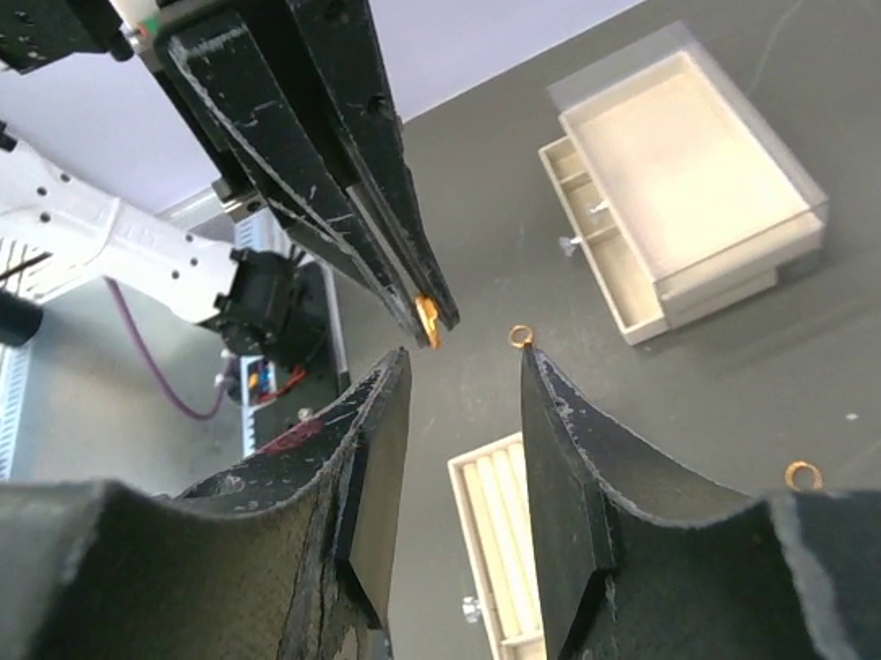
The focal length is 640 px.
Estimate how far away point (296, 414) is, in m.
0.65
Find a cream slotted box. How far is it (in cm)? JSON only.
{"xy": [685, 197], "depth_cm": 54.9}
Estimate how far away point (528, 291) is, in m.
0.62
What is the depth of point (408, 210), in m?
0.22
